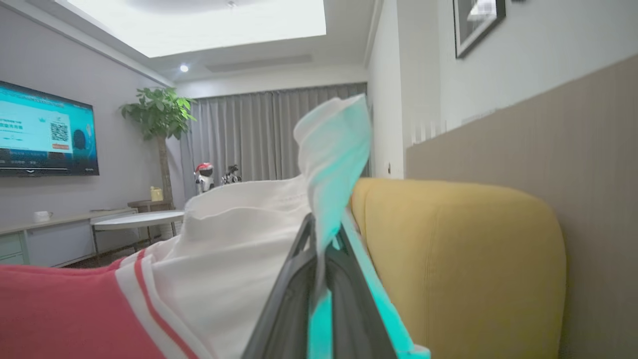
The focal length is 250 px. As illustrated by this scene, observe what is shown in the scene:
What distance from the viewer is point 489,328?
48.4 centimetres

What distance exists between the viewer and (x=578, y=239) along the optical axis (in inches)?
18.19

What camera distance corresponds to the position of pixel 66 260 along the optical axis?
74.60 inches

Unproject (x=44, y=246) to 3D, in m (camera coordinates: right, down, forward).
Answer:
(-2.068, 0.349, 1.743)

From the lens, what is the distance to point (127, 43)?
2.744 metres

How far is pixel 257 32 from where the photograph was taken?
2.747 metres

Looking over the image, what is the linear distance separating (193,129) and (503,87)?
4128 mm

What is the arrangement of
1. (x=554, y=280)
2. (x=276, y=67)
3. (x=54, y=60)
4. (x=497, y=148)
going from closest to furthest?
1. (x=554, y=280)
2. (x=497, y=148)
3. (x=54, y=60)
4. (x=276, y=67)

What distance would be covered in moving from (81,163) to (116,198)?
55.7 cm

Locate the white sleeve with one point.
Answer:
[239,239]

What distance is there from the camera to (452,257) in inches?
19.18

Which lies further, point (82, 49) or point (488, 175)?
point (82, 49)

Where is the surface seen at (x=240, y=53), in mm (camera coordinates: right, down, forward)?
(-1053, -1970, 3262)

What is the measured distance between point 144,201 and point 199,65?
2095mm

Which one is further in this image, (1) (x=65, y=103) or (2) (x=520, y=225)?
(1) (x=65, y=103)

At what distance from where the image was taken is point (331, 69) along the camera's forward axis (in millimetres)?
3646

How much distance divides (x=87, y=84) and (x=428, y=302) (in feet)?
11.770

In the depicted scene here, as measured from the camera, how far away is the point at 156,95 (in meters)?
3.121
